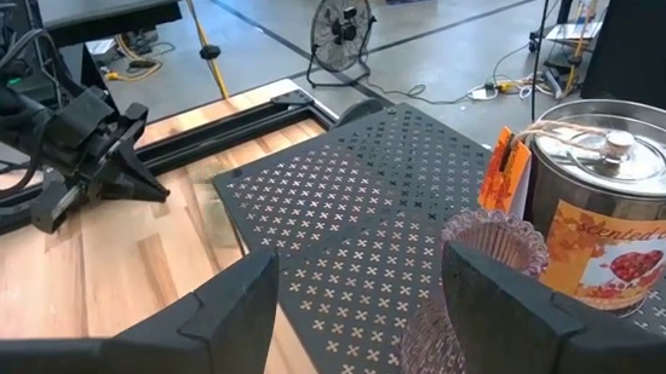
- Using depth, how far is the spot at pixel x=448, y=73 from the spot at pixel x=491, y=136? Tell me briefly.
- I get 0.82 m.
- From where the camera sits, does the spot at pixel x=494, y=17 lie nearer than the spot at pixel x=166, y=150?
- no
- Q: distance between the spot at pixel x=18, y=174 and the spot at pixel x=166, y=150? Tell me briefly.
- It comes to 0.25 m.
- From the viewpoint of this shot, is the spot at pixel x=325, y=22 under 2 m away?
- no
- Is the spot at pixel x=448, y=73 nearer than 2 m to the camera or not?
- no
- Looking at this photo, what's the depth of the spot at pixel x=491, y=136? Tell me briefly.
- That's 2.15 m.
